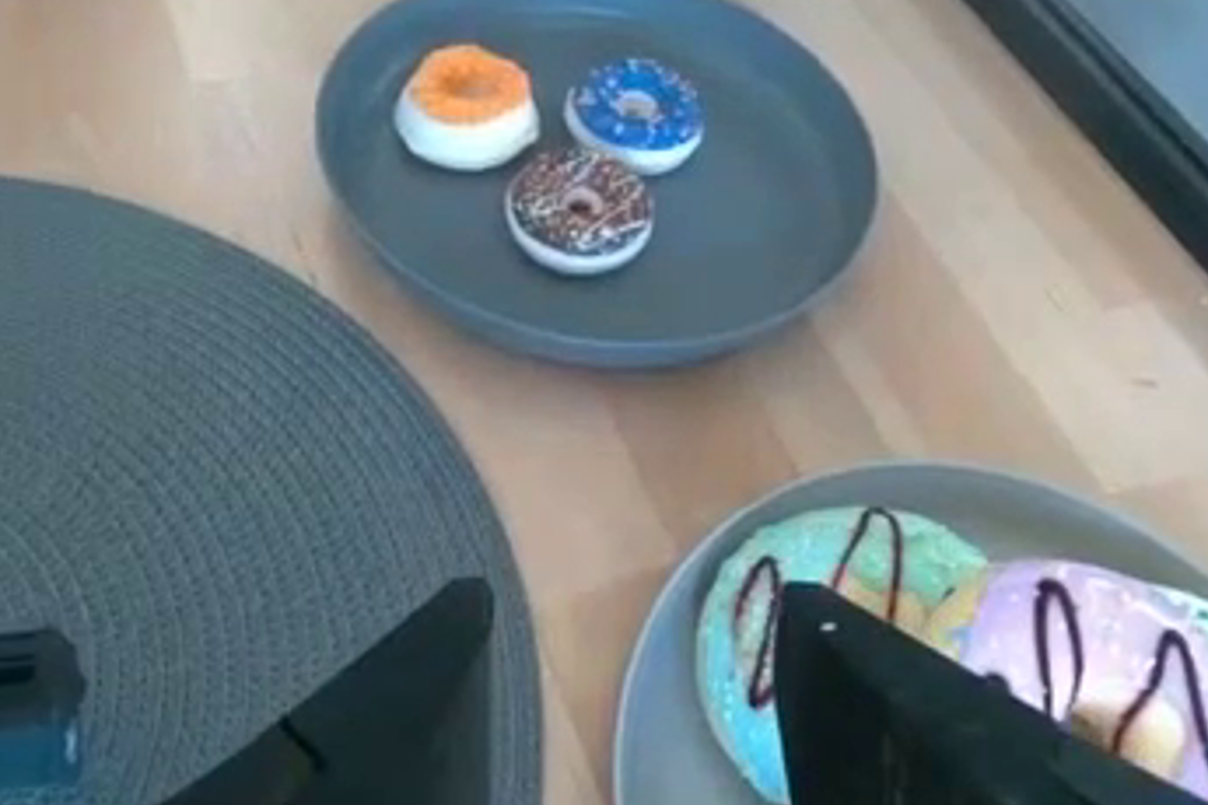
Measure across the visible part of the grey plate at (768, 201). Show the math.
Actual size ≈ 19.3 cm
Edges: (323, 166), (873, 166)
Size in pixels = 873 - 323 = 550 px
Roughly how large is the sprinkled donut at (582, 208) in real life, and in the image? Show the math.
Actual size ≈ 4.8 cm
Edges: (512, 180), (641, 244)
Size in pixels = sqrt((641 - 512)^2 + (244 - 180)^2) = 144 px
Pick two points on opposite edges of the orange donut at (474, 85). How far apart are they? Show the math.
Actual size ≈ 4.1 cm
Edges: (411, 85), (530, 85)
Size in pixels = 530 - 411 = 119 px
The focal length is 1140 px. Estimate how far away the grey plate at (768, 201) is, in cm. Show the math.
Depth = focal length * actual size / size in pixels = 1140 * 19.3 / 550 = 40.0 cm
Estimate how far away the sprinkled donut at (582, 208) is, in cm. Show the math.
Depth = focal length * actual size / size in pixels = 1140 * 4.8 / 144 = 38.0 cm
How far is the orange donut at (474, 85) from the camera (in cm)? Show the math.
Depth = focal length * actual size / size in pixels = 1140 * 4.1 / 119 = 39.3 cm
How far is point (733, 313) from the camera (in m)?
0.37
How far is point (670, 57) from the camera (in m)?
0.44
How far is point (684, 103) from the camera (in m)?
0.41
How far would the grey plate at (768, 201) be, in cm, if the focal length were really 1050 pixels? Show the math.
Depth = focal length * actual size / size in pixels = 1050 * 19.3 / 550 = 36.8 cm
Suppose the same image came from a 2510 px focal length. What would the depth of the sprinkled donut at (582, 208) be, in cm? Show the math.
Depth = focal length * actual size / size in pixels = 2510 * 4.8 / 144 = 83.7 cm
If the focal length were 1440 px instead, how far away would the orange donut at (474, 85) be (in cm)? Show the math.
Depth = focal length * actual size / size in pixels = 1440 * 4.1 / 119 = 49.6 cm
